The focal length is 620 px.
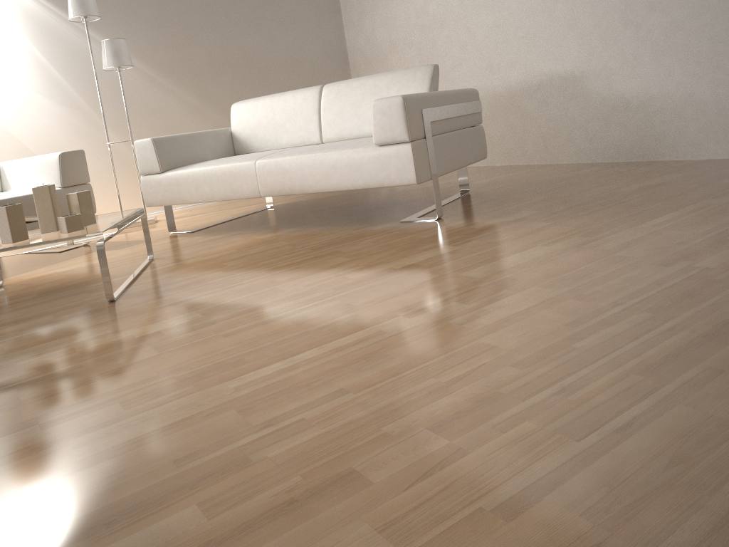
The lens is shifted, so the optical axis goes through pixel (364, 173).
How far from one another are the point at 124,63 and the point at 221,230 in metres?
1.56

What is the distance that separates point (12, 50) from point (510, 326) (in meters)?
4.42

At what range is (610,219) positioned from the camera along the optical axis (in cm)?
229

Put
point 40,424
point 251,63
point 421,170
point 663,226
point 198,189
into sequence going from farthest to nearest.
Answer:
1. point 251,63
2. point 198,189
3. point 421,170
4. point 663,226
5. point 40,424

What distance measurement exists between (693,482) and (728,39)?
3038mm

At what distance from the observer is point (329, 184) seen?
9.53 feet

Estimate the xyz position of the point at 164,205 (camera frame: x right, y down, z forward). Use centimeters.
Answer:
(-113, 18, 352)

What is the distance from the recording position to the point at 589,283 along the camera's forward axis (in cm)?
159

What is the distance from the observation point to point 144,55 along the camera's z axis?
5023 millimetres

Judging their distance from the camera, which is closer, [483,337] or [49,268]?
[483,337]

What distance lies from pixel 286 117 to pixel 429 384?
2772 mm

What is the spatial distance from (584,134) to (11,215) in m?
3.25

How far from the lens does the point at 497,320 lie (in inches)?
56.2

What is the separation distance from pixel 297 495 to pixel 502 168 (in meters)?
3.80

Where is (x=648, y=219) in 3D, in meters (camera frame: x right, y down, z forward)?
(1.00, 0.16, 2.19)

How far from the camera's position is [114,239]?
3.85 meters

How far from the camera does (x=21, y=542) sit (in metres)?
0.86

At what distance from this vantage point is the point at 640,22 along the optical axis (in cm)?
358

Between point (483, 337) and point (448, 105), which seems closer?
point (483, 337)

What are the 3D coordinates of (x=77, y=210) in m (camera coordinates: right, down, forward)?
(-1.13, 0.14, 2.46)

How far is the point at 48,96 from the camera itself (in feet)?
15.2

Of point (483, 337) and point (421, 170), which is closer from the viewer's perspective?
point (483, 337)

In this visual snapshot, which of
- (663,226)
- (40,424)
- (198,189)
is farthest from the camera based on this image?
(198,189)
